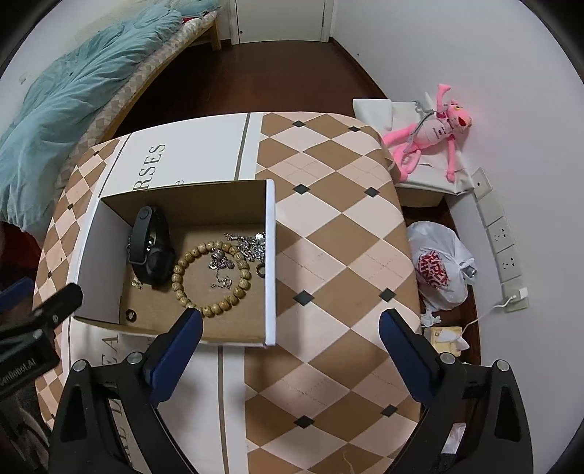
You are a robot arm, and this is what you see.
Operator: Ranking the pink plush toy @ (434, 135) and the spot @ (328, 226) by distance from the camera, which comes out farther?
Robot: The pink plush toy
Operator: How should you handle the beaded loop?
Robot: Grip it gently and avoid snagging the string
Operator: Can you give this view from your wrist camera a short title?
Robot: Accessories in an open box
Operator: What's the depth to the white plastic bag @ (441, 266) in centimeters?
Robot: About 48.8 cm
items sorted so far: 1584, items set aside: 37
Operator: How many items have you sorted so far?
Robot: 1584 items
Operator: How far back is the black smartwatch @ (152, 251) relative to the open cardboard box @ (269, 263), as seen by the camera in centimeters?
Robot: About 4.2 cm
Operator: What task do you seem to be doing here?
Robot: I seem to be sorting jewellery and small accessories into or out of an open box.
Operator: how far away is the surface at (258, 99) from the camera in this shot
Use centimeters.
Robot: About 102.2 cm
